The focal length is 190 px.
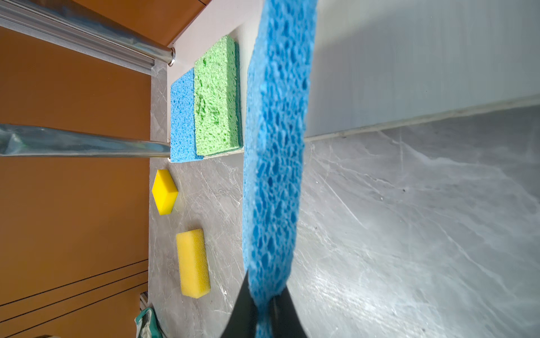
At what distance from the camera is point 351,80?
5.21 inches

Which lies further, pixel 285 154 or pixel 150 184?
pixel 150 184

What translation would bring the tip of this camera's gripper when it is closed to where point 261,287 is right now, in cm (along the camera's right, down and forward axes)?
(0.0, -1.1, -2.9)

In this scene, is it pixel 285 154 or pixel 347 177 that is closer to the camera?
pixel 285 154

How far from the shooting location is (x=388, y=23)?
0.119 metres

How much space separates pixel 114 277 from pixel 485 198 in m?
0.830

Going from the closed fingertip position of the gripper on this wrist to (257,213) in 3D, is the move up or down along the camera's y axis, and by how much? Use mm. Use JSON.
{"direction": "up", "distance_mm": 35}

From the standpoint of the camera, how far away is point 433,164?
0.501ft

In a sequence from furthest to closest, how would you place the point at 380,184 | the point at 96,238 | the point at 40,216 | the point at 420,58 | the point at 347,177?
the point at 96,238
the point at 40,216
the point at 347,177
the point at 380,184
the point at 420,58

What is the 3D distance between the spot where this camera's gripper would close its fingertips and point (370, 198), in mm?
138

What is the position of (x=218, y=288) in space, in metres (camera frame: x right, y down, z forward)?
(-0.082, 0.213, 0.347)

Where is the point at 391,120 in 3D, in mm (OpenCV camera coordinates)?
(79, -25, 117)

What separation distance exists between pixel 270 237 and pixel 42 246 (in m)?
0.721

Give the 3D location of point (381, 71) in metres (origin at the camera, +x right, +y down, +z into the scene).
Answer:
(0.076, -0.055, 0.121)

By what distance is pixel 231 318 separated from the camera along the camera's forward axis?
62 mm

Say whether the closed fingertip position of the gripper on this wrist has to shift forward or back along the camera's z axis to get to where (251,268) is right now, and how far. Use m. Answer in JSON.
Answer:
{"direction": "back", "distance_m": 0.029}

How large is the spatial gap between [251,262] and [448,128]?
0.179m

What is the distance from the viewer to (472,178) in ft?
0.454

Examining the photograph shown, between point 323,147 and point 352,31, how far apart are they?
109mm

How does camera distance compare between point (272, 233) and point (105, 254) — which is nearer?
point (272, 233)

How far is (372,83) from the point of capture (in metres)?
0.124

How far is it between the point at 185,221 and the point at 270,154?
1.435 feet

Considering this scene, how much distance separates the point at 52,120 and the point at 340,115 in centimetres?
70.3

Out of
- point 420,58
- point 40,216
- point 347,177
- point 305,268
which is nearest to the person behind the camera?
point 420,58

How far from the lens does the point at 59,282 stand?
1.648 ft

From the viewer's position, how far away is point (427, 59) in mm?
106

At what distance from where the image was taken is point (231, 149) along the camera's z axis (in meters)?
0.206
